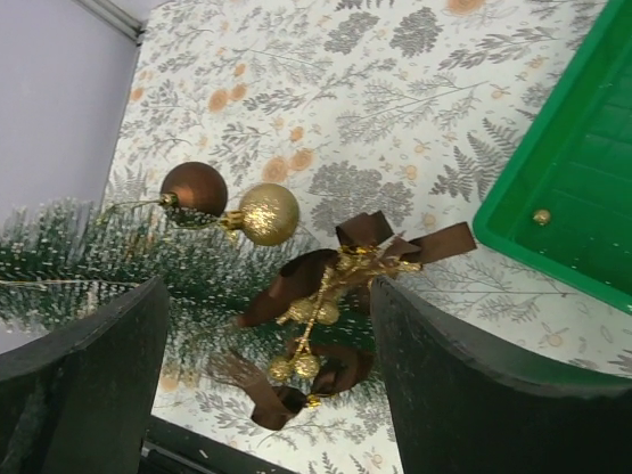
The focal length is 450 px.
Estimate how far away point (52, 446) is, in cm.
7.3
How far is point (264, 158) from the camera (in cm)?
59.3
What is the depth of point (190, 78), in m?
0.738
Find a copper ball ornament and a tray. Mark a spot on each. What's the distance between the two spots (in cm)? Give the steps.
Copper ball ornament: at (193, 193), depth ≈ 26.8 cm
Tray: at (569, 170), depth ≈ 37.9 cm
Offset in the image plane ≈ 30.4 cm
Depth offset = 37.9 - 26.8 = 11.1 cm
Total distance = sqrt(offset in the image plane^2 + depth offset^2) = sqrt(30.4^2 + 11.1^2) = 32.4 cm
